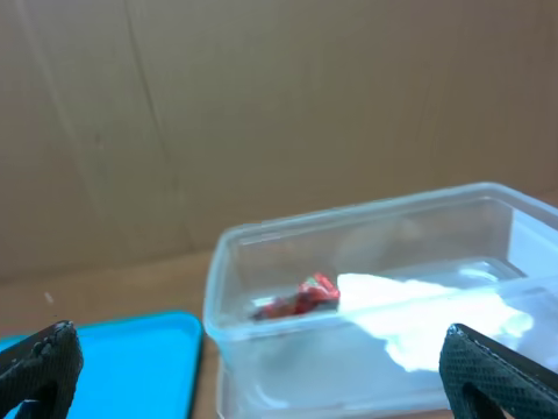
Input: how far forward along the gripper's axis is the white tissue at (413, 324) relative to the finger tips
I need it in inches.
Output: about 6.1 in
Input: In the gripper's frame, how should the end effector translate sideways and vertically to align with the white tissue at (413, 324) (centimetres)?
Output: right 11.8 cm, then down 13.0 cm
